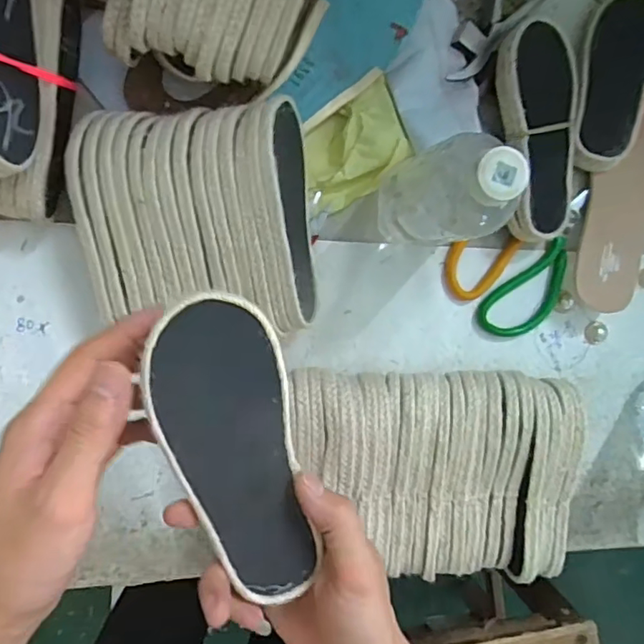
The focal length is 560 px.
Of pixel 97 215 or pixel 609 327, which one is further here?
pixel 609 327

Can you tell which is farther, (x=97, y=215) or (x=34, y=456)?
(x=97, y=215)

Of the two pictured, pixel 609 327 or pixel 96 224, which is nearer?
pixel 96 224

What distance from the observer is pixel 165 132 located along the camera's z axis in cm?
39.0

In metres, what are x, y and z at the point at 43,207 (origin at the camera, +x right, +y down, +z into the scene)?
(-0.201, -0.083, 0.401)

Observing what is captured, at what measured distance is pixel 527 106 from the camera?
441mm

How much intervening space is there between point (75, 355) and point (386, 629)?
21.4cm

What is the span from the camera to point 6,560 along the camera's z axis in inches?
9.07

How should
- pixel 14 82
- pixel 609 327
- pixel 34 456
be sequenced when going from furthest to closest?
pixel 609 327 > pixel 14 82 > pixel 34 456

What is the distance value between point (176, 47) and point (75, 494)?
0.907 ft

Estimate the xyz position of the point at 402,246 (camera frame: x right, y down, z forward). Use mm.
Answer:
(69, -65, 480)

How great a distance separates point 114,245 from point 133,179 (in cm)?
5.0

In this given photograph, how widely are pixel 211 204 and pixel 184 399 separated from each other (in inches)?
6.52

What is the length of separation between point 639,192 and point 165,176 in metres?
0.407

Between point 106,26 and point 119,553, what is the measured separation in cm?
40.7

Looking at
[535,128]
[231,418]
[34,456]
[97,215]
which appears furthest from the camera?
[535,128]

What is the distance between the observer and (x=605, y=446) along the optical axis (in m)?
0.514

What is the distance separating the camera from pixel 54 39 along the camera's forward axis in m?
0.369

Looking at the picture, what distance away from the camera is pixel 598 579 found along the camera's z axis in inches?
49.90

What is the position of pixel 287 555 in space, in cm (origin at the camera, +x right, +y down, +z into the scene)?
(-1.9, 12.8, 30.4)

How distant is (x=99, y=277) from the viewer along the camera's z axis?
41.4 centimetres

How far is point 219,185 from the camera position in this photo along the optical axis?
389 millimetres

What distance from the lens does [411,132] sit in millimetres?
449
